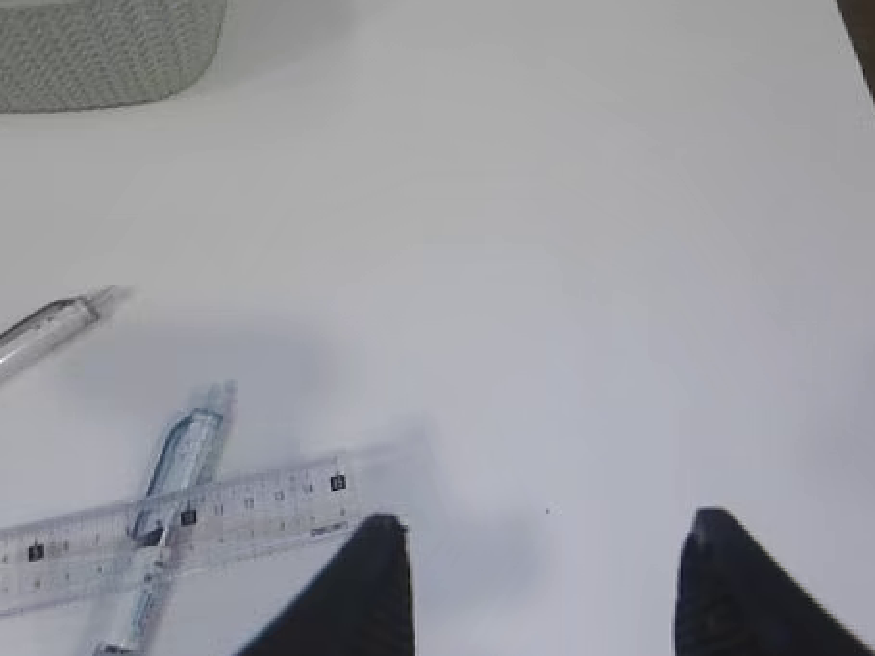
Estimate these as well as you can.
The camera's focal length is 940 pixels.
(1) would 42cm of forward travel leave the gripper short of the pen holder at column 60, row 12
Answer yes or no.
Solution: no
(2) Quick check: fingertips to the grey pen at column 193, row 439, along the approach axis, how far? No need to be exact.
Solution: 19cm
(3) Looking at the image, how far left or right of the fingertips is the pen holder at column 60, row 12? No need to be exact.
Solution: left by 16cm
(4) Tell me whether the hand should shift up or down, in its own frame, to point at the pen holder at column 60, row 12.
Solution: up
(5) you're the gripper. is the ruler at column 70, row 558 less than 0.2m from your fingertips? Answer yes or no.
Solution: no
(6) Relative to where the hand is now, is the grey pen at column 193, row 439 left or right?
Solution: left
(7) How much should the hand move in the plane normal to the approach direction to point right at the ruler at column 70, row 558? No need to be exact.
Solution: left by 15cm and down by 12cm
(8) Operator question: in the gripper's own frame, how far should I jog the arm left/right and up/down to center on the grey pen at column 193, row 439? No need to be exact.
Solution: left by 12cm and down by 10cm
